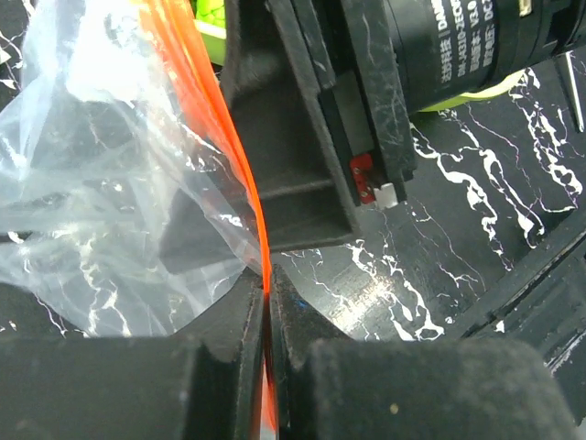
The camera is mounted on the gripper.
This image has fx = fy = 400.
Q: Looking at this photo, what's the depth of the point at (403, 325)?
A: 0.370 m
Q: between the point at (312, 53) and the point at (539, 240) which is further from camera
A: the point at (539, 240)
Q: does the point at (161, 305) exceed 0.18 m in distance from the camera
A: yes
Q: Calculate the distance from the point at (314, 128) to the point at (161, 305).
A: 0.255 m
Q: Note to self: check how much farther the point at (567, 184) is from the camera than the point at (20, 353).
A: 0.408 m
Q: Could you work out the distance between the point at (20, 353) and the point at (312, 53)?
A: 0.096 m
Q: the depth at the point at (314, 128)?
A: 0.116 m
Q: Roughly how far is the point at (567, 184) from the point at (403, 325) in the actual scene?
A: 0.247 m
